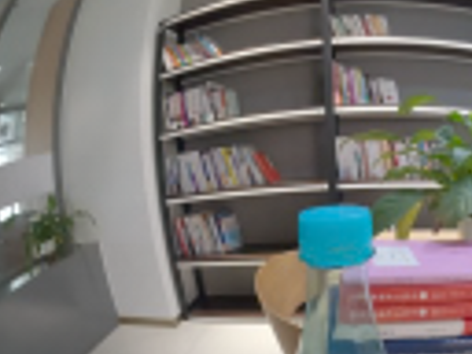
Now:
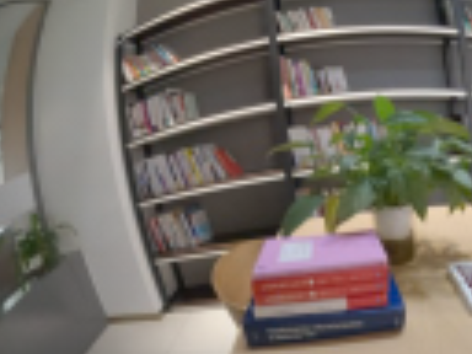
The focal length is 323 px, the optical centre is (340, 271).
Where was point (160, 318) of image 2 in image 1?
[175, 326]
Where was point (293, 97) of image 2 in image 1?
[343, 104]
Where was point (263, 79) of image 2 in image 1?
[311, 83]
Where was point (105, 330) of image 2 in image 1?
[114, 330]
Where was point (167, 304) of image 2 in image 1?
[185, 311]
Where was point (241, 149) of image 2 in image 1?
[281, 155]
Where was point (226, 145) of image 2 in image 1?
[266, 149]
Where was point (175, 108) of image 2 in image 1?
[215, 104]
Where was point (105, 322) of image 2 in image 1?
[115, 322]
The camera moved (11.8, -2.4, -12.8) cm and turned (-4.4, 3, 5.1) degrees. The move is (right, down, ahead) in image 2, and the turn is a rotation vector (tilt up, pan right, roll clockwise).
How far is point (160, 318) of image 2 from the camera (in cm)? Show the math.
Same point in image 1: (175, 326)
Lens distortion: too large to triangulate
Estimated depth ≈ 206.0 cm
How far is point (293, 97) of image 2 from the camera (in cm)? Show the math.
Same point in image 1: (343, 104)
Lens distortion: too large to triangulate
Estimated depth ≈ 164.4 cm
